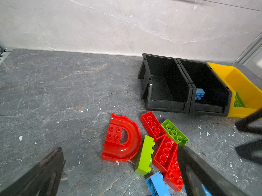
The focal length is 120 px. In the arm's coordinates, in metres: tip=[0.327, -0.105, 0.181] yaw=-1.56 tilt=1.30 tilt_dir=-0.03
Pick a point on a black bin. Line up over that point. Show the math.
Black bin: at (168, 105)
Going straight down, the gripper lands at: (108, 193)
Error right in the image: about 0.146 m
Error up in the image: about 0.165 m
Image right, in the arm's axes = (cos(yaw), sin(yaw)) = (cos(-1.56), sin(-1.56)) = (0.011, -1.000)
Image up, in the arm's axes = (-sin(yaw), cos(yaw)) = (1.000, 0.011)
Move = error right * image right + error up * image up = 0.146 * (0.011, -1.000) + 0.165 * (1.000, 0.011) = (0.167, -0.144) m
New position = tip + move = (0.327, -0.105) + (0.167, -0.144) = (0.494, -0.249) m
Length of the move = sqrt(0.167^2 + (-0.144)^2) = 0.221 m
Lined up already (within 0.02 m)? 0.221 >= 0.02, so no
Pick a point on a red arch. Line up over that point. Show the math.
Red arch: at (133, 132)
Going straight down, the gripper lands at: (108, 193)
Error right in the image: about 0.050 m
Error up in the image: about 0.101 m
Image right, in the arm's axes = (cos(yaw), sin(yaw)) = (cos(-1.56), sin(-1.56)) = (0.011, -1.000)
Image up, in the arm's axes = (-sin(yaw), cos(yaw)) = (1.000, 0.011)
Move = error right * image right + error up * image up = 0.050 * (0.011, -1.000) + 0.101 * (1.000, 0.011) = (0.102, -0.049) m
New position = tip + move = (0.327, -0.105) + (0.102, -0.049) = (0.429, -0.154) m
Length of the move = sqrt(0.102^2 + (-0.049)^2) = 0.113 m
Lined up already (within 0.02 m)? 0.113 >= 0.02, so no
